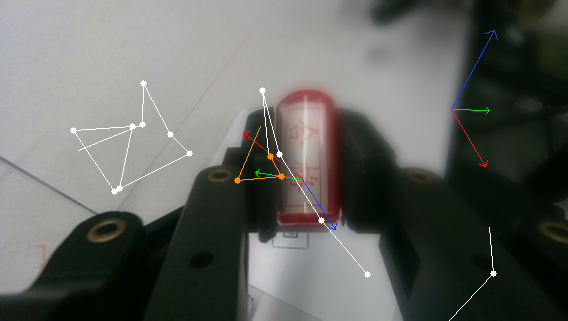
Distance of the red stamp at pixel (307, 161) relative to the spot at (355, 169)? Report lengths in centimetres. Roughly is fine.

2cm

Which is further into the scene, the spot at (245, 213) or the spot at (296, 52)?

The spot at (296, 52)

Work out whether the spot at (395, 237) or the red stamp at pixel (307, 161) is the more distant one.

The red stamp at pixel (307, 161)

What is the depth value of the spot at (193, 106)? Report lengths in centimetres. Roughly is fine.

23cm

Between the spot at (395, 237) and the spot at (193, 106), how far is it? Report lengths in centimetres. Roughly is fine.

19cm

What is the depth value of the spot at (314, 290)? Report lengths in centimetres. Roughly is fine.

18cm

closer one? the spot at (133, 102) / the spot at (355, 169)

The spot at (355, 169)

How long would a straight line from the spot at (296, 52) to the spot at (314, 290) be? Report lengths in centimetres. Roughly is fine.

20cm

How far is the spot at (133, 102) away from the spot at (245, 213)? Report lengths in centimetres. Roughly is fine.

20cm

